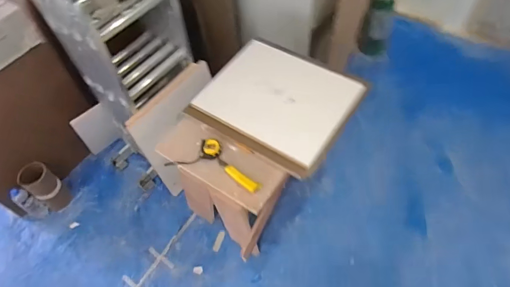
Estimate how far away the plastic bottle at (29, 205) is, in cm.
156.8
